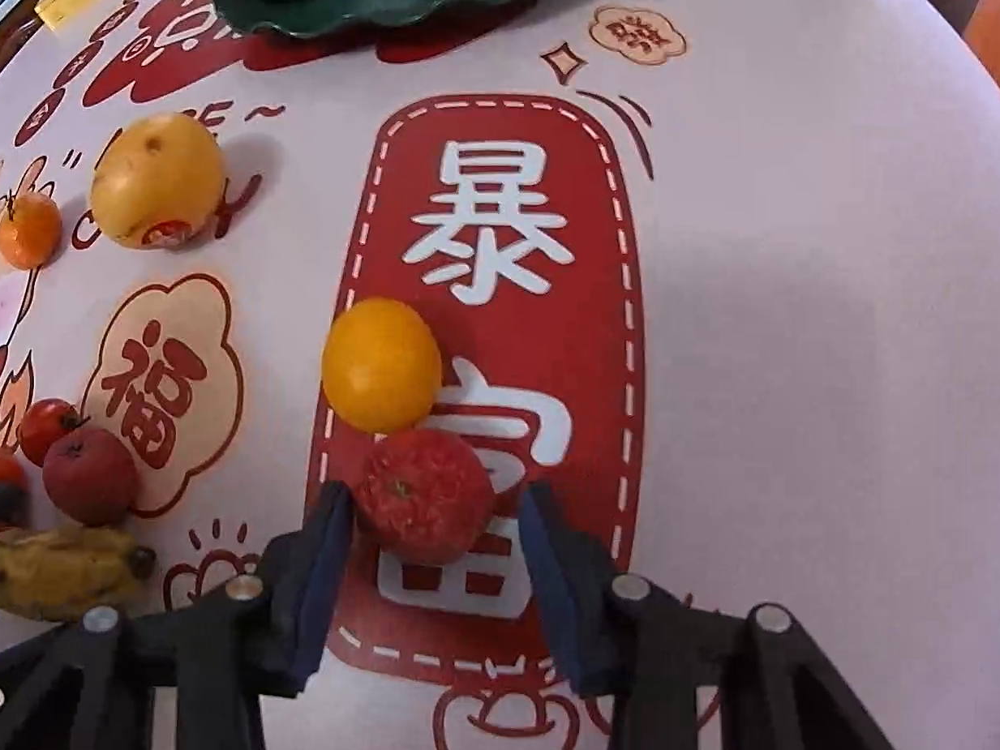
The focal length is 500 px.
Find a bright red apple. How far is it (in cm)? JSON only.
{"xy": [424, 495], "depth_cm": 10.6}
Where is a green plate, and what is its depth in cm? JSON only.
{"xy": [384, 17], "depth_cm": 18.0}
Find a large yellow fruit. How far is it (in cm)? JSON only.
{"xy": [158, 195], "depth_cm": 14.4}
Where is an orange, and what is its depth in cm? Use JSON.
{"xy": [380, 364], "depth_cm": 11.9}
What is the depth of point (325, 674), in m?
0.12
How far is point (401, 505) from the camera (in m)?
0.10
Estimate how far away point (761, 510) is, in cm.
11.6
